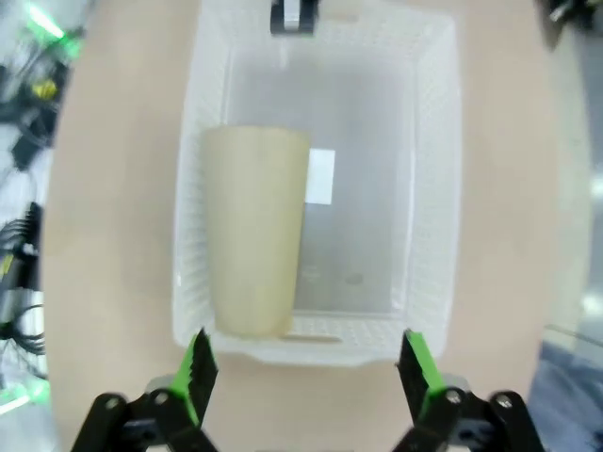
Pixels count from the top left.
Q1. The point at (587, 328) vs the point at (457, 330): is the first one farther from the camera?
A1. Yes

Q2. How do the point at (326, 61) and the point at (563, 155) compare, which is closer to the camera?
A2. The point at (326, 61)

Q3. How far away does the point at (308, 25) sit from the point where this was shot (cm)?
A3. 17.7 centimetres

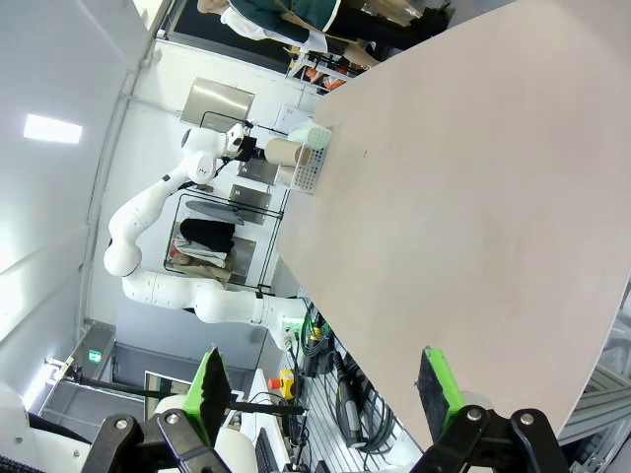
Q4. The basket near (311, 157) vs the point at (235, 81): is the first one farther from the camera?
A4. No

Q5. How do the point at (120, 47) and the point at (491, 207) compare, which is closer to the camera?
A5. The point at (491, 207)

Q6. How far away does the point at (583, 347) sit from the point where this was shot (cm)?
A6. 22.8 centimetres

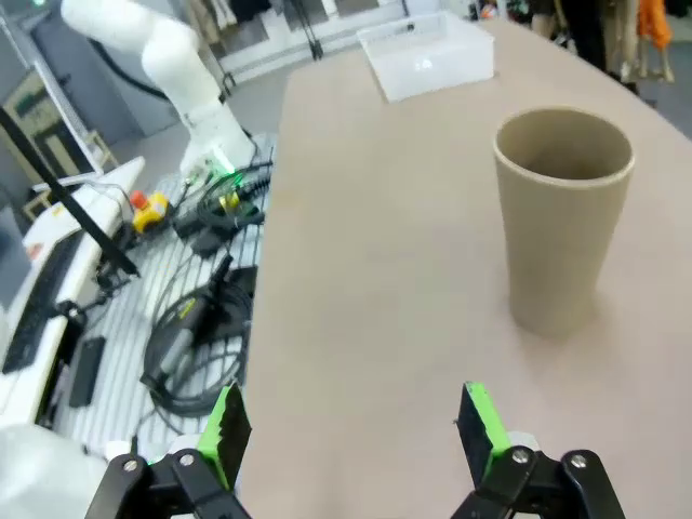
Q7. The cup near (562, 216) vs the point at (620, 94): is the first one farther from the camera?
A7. No

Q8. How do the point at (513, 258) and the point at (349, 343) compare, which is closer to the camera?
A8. The point at (513, 258)

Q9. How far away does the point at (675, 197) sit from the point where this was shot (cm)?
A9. 31.8 centimetres

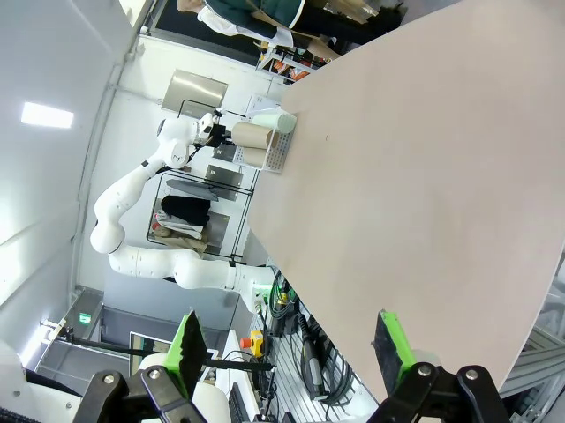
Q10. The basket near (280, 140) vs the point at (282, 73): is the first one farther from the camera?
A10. No

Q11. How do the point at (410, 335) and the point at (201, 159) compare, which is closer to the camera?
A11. The point at (410, 335)

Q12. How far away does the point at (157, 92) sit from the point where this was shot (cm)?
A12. 385.6 centimetres

